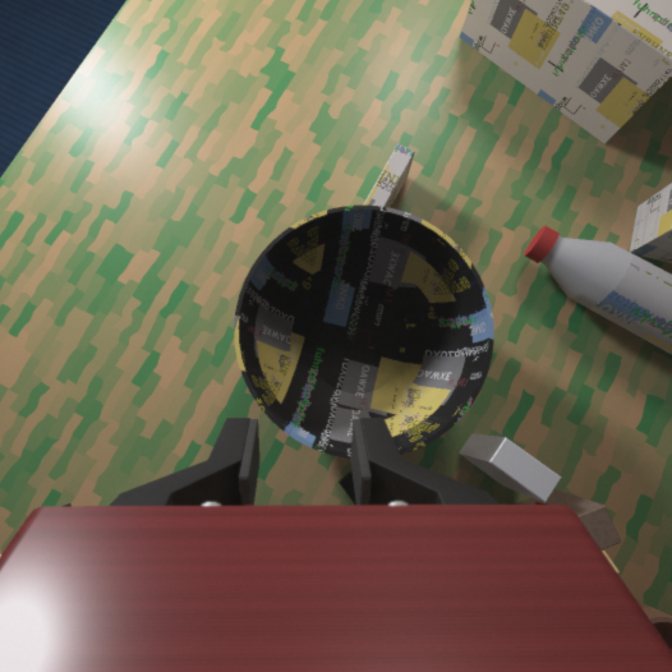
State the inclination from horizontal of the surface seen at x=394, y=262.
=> 56 degrees
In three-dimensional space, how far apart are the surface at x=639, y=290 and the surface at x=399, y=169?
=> 0.215m
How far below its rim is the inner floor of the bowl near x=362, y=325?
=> 0.086m
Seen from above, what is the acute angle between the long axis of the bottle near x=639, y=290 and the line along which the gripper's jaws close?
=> 32 degrees
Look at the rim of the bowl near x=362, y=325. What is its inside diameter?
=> 0.177m
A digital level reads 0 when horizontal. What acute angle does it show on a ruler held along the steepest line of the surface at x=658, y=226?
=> 90 degrees
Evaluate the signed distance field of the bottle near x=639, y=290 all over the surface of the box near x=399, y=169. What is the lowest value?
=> 0.126m
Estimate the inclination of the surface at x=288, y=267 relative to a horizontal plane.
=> 67 degrees
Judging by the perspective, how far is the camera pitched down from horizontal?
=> 80 degrees
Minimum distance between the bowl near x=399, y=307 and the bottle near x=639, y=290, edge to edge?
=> 0.082m
